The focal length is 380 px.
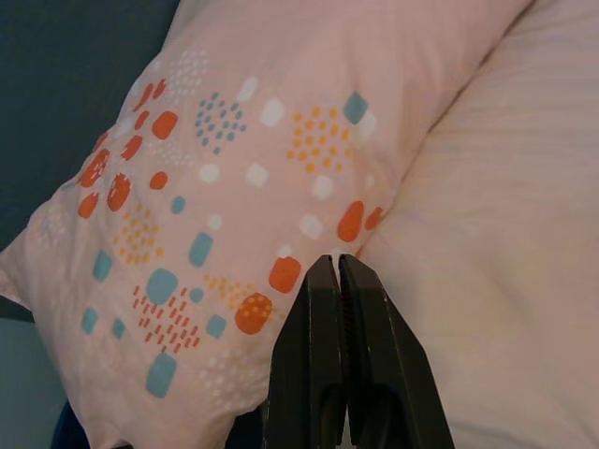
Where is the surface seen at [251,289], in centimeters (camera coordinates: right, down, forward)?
(-4.1, 5.5, 31.6)

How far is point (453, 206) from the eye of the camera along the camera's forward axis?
345 mm

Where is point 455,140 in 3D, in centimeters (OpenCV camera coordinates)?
(14.9, -7.9, 36.3)

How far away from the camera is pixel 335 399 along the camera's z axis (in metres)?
0.068

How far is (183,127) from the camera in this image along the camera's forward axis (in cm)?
34.8

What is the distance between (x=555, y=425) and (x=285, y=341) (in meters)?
0.285

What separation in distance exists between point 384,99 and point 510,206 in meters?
0.142

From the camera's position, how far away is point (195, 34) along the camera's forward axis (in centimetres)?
39.6

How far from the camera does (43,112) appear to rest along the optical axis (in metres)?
0.553

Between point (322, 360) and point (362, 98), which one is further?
point (362, 98)

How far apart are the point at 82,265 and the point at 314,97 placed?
10.54 inches

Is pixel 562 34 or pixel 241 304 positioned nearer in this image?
pixel 241 304

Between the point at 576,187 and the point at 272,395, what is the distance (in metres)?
0.337

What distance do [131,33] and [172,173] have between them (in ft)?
1.596

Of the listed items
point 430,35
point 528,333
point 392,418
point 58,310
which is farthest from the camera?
point 58,310

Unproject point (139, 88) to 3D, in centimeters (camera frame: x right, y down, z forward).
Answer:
(-18.6, -15.6, 43.6)

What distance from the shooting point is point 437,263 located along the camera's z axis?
336mm

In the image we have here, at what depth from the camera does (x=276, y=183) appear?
317 mm

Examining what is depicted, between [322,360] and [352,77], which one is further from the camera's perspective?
[352,77]

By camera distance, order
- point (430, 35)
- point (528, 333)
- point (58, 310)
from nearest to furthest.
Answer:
point (528, 333) < point (430, 35) < point (58, 310)

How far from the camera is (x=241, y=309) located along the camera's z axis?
31.6 cm

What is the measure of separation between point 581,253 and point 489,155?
0.110 metres

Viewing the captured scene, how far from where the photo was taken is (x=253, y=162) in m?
0.319
